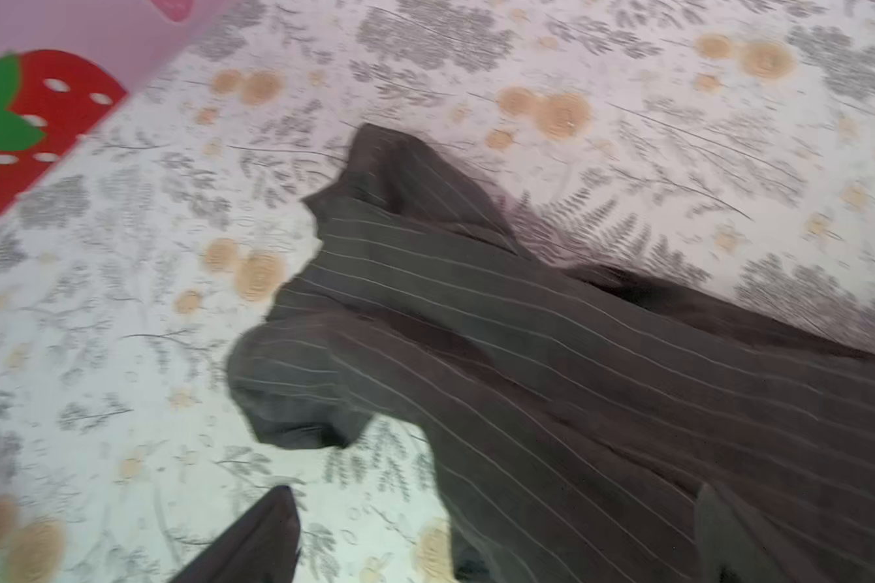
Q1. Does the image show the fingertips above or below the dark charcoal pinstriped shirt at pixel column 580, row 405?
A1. below

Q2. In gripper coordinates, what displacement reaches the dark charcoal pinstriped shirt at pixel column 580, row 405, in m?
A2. right 0.048 m, down 0.088 m and forward 0.120 m

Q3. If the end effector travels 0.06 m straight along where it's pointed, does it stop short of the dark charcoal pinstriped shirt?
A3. yes

